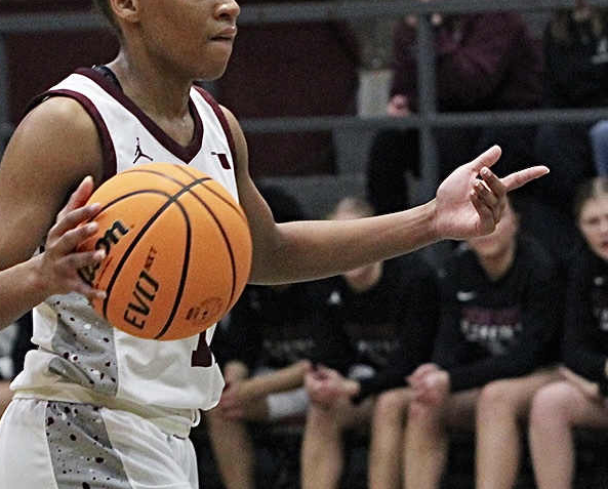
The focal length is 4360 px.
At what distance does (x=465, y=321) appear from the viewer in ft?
50.7

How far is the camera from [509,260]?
15.4 m

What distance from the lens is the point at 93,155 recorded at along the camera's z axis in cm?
579

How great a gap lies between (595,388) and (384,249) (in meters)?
8.60

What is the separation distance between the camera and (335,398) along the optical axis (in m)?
15.4

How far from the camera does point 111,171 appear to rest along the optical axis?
19.0 ft

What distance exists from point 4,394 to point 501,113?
2119 mm

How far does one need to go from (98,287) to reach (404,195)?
10964mm

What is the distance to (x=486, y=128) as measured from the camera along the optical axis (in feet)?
52.7

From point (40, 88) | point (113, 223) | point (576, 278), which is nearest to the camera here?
point (113, 223)

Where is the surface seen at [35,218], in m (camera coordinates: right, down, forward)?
(-0.35, -0.03, 5.75)

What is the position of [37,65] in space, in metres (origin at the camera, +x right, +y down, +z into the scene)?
(-1.12, -0.76, 18.36)

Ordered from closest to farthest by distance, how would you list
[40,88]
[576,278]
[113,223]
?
[113,223]
[576,278]
[40,88]

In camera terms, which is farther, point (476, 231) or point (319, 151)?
point (319, 151)

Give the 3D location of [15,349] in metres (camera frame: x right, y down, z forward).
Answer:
(-1.09, 0.39, 16.42)

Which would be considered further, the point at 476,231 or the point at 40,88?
the point at 40,88

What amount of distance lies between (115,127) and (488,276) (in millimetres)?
9677

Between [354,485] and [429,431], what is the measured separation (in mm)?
1053

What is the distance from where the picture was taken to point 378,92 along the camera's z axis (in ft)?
56.6

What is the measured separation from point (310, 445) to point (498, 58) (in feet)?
5.76

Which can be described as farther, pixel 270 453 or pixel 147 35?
pixel 270 453

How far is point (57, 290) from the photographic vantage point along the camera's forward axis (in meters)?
5.43

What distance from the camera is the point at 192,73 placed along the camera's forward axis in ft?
19.5
